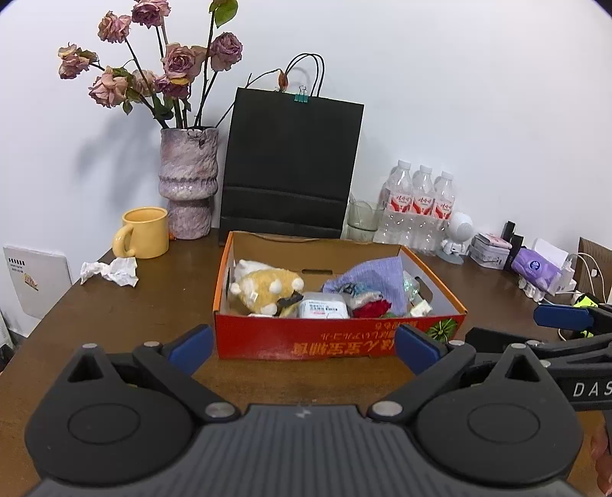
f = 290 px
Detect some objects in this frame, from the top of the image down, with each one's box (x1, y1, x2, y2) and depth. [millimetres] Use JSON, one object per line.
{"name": "black paper bag", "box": [220, 88, 363, 243], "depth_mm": 539}
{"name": "stone flower vase", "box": [159, 128, 218, 240], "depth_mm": 516}
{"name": "plastic water bottle", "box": [374, 160, 413, 244], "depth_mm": 636}
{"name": "plastic water bottle", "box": [409, 165, 435, 252], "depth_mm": 644}
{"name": "plastic water bottle", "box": [428, 171, 456, 252], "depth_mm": 656}
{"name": "clear drinking glass", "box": [347, 195, 384, 242], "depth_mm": 675}
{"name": "yellow mug", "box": [112, 207, 169, 259], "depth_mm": 469}
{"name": "red cardboard box", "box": [213, 232, 467, 360], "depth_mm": 298}
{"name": "white plastic container", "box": [469, 235, 509, 270], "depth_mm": 699}
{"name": "purple tissue pack", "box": [511, 247, 561, 291], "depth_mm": 578}
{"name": "purple cloth", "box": [322, 256, 407, 316], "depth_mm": 439}
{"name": "crumpled white tissue", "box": [80, 257, 138, 287], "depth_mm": 415}
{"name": "yellow plush toy", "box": [230, 268, 304, 316], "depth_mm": 347}
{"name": "white plastic container", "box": [298, 292, 349, 319], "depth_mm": 366}

